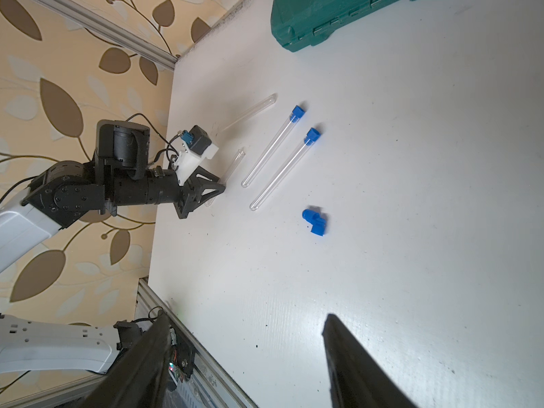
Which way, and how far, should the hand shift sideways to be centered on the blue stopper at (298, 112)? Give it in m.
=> Approximately 0.082 meters to the right.
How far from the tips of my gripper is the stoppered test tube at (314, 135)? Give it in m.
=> Roughly 0.273 meters.
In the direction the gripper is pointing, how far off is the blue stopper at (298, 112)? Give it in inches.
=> 11.6 inches from the fingertips.
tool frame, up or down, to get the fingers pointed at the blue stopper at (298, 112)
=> It's up in the gripper's frame.
